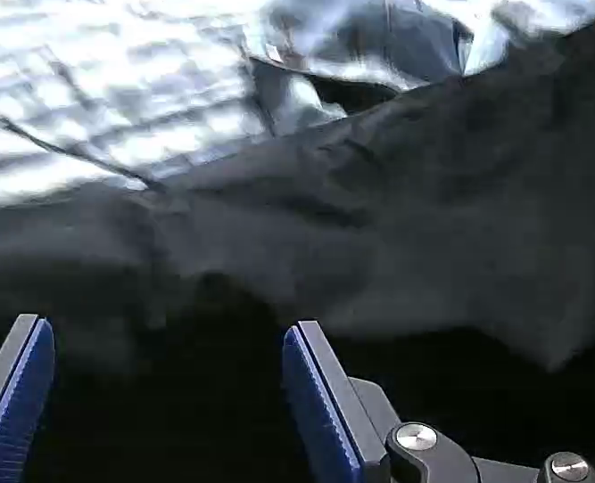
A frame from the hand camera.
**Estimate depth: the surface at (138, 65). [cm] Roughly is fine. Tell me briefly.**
It's 25 cm away.

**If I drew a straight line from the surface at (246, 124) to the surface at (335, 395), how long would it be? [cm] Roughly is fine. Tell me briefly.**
The distance is about 18 cm.

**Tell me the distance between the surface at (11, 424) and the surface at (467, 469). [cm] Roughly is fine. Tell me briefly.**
Estimated: 7 cm.

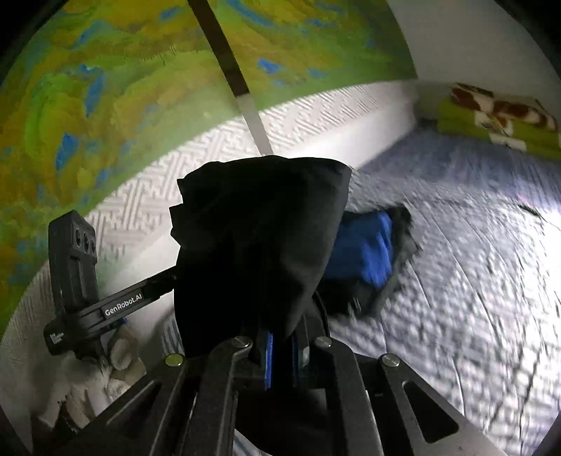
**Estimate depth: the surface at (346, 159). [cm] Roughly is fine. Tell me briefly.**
It's 83 cm away.

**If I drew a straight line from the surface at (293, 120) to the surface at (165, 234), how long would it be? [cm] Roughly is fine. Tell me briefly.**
The distance is about 50 cm.

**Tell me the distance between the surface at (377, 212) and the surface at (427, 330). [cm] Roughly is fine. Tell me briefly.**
Estimated: 23 cm.

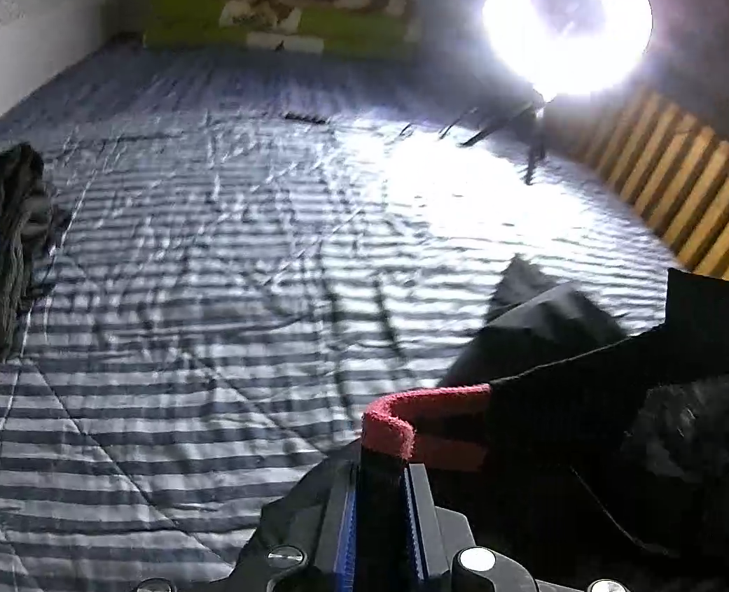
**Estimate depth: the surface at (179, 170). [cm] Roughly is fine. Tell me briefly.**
It's 54 cm away.

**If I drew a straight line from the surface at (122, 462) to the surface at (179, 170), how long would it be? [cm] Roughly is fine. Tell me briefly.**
The distance is about 41 cm.

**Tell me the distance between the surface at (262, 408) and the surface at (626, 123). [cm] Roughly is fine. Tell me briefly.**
Estimated: 99 cm.

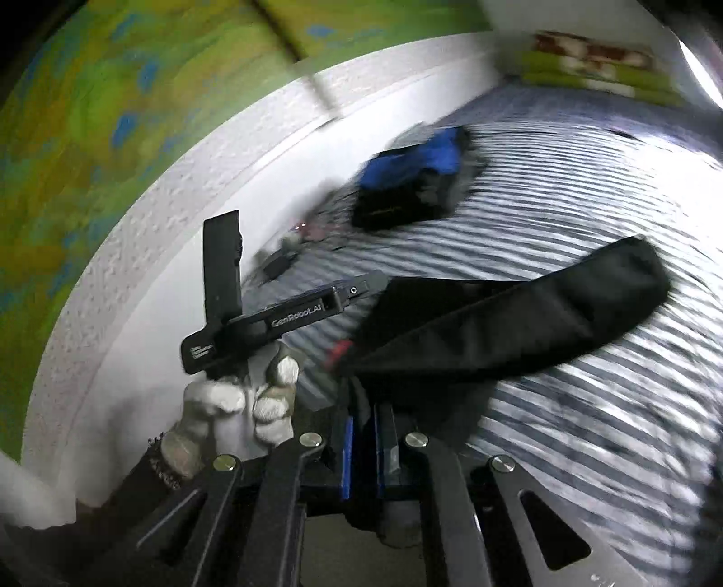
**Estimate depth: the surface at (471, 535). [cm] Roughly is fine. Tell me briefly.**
It's 4 cm away.

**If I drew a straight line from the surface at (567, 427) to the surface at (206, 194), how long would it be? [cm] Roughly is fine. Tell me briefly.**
The distance is about 75 cm.

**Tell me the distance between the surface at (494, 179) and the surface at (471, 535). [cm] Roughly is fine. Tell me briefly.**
Estimated: 52 cm.

